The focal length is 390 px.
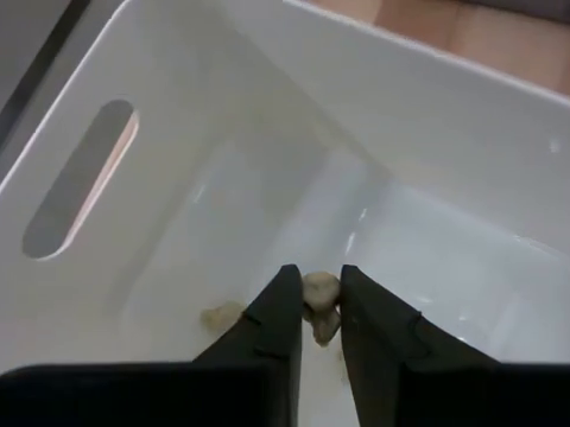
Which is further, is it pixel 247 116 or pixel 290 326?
pixel 247 116

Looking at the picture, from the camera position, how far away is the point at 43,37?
1.314m

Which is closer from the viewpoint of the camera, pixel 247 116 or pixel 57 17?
pixel 247 116

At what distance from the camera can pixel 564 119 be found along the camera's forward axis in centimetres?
8.6

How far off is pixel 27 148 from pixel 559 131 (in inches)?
5.33

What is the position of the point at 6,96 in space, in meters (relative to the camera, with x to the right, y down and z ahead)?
(-0.936, -0.393, 1.285)

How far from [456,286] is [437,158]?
54 millimetres

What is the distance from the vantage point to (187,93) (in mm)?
138

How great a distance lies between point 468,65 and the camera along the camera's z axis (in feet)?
0.290

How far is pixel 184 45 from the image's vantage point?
123mm

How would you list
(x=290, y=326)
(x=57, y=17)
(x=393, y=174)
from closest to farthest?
(x=290, y=326) < (x=393, y=174) < (x=57, y=17)

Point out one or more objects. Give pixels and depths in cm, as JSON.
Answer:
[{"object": "small greyish trinket", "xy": [317, 294], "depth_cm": 9.7}]

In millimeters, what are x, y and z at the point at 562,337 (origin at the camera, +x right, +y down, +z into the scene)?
(104, 47, 142)

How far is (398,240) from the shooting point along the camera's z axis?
15.8cm

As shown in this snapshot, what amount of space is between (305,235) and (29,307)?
3.98 inches

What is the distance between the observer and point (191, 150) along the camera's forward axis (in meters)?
0.159

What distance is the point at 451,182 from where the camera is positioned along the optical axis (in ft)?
0.461

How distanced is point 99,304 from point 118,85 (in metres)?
0.086
